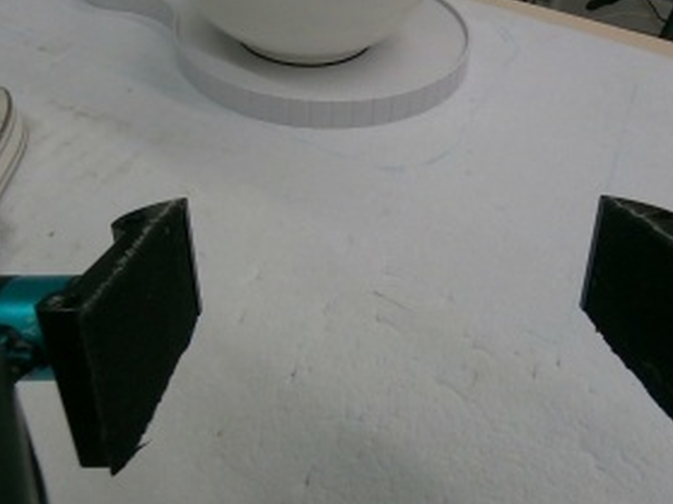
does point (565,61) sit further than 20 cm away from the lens yep
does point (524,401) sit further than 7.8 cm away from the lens yep
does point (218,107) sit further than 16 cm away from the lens yep
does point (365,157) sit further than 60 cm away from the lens nope
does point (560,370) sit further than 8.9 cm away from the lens yep
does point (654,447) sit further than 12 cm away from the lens yep
